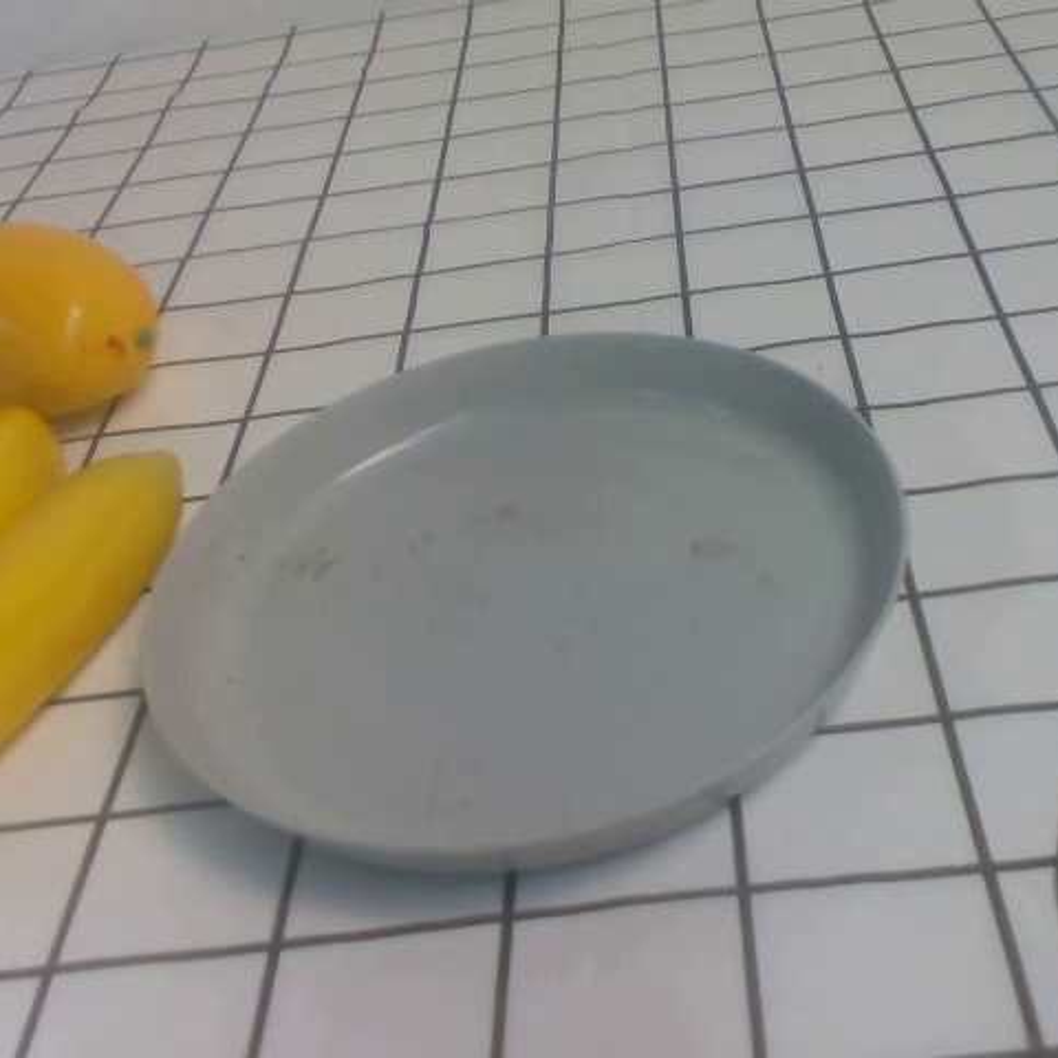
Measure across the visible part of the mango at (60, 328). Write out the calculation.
Physical size ~ 6.1 cm
Opposite edges: (60, 230), (60, 419)
Size in pixels = 419 - 230 = 189 px
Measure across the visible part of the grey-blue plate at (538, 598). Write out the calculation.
Physical size ~ 18.8 cm
Opposite edges: (150, 601), (893, 601)
Size in pixels = 893 - 150 = 743 px
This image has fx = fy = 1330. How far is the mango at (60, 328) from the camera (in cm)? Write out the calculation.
Distance from the camera = focal length * physical size / size in pixels = 1330 * 6.1 / 189 = 42.9 cm
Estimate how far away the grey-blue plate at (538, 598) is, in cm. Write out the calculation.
Distance from the camera = focal length * physical size / size in pixels = 1330 * 18.8 / 743 = 33.7 cm
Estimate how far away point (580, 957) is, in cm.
27.0
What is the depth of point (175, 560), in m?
0.36
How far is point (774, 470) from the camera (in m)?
0.38
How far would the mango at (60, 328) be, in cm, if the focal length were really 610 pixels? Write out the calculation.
Distance from the camera = focal length * physical size / size in pixels = 610 * 6.1 / 189 = 19.7 cm
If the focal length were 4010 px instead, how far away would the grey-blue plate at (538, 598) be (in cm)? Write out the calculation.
Distance from the camera = focal length * physical size / size in pixels = 4010 * 18.8 / 743 = 101.5 cm
